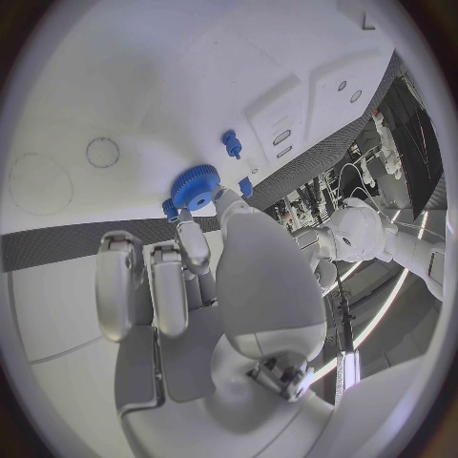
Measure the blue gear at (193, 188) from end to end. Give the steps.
True size ≈ 5.8 cm
Opposite edges: (171, 200), (218, 176)
Apparent size = √((218 − 171)² + (200 − 176)²) = 53 px
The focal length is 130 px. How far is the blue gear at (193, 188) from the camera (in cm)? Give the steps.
Depth = focal length × true size / apparent size = 130 × 5.8 / 53 = 14.2 cm
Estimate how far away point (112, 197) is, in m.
0.096
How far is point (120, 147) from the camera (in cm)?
6.5
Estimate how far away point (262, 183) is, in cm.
28.3
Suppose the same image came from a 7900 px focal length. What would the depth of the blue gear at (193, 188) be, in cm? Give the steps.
Depth = focal length × true size / apparent size = 7900 × 5.8 / 53 = 864.5 cm
